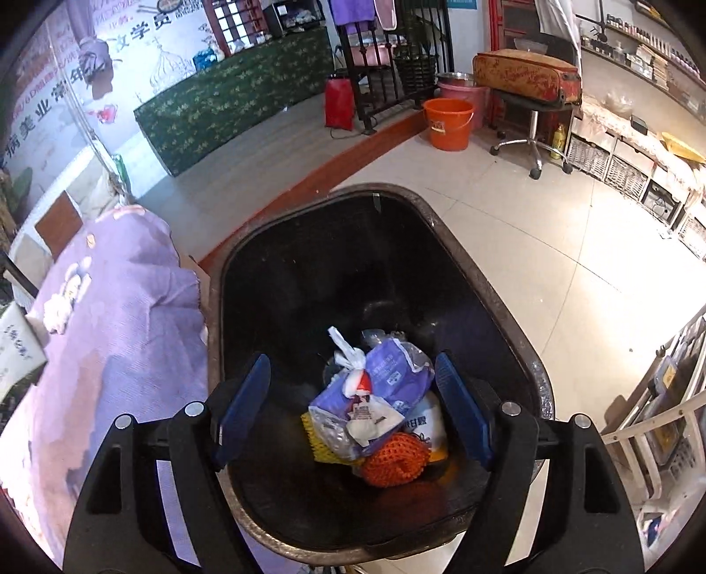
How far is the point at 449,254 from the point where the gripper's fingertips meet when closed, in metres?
0.11

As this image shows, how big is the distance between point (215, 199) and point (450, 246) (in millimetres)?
1464

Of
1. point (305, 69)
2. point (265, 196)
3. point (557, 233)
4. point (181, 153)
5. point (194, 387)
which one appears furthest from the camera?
point (305, 69)

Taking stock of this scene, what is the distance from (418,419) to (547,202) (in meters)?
1.19

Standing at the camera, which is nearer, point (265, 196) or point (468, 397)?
point (468, 397)

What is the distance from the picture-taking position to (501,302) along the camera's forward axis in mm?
158

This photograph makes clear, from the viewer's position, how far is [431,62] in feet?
4.47

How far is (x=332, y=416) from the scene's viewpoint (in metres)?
0.28

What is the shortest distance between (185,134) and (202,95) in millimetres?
359

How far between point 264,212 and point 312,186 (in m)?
0.27

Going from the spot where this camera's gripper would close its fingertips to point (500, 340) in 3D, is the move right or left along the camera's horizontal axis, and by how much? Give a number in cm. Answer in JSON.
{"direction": "right", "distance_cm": 9.0}

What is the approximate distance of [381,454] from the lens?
0.915 feet

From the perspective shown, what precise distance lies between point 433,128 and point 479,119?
0.46 m

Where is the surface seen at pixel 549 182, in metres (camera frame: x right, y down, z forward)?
(1.005, -0.540, 1.068)

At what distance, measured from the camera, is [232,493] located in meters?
0.12

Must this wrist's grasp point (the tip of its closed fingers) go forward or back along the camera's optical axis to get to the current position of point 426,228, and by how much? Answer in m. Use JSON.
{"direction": "forward", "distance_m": 0.088}

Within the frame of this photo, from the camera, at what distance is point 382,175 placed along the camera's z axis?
1.31 metres

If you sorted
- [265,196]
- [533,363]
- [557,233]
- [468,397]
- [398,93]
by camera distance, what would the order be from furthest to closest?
[398,93], [265,196], [557,233], [533,363], [468,397]

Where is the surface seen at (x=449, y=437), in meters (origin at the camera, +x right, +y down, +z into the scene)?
(0.129, 0.207, 0.315)

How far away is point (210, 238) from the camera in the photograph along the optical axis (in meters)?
1.09

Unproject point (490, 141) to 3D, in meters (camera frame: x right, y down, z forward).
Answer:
(0.839, -0.895, 1.363)

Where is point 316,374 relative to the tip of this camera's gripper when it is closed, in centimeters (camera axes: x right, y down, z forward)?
(-6.7, 11.1, 30.6)

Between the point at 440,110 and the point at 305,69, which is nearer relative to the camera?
the point at 440,110

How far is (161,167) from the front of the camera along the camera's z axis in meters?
1.92

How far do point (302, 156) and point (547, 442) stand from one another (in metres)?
1.53

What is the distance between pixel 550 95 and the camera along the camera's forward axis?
0.71 m
